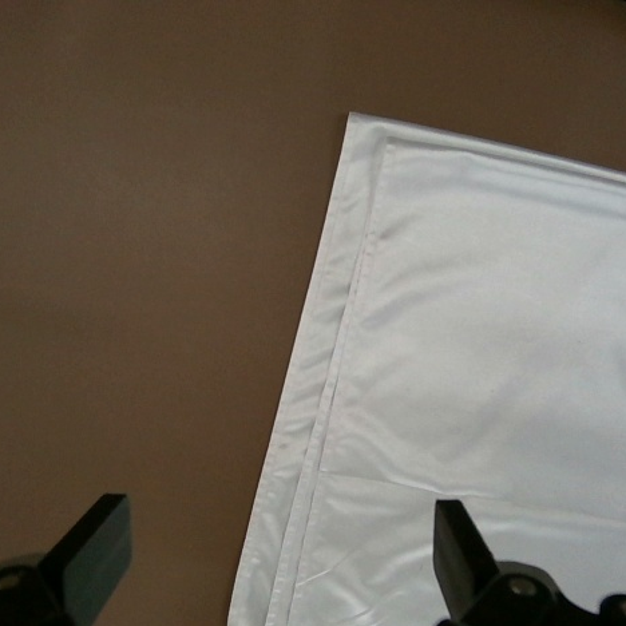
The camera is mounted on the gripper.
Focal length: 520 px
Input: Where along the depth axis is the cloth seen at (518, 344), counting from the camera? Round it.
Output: The camera is 54 centimetres from the cloth.
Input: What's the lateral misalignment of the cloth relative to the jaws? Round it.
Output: Best guess: 22 centimetres to the right.
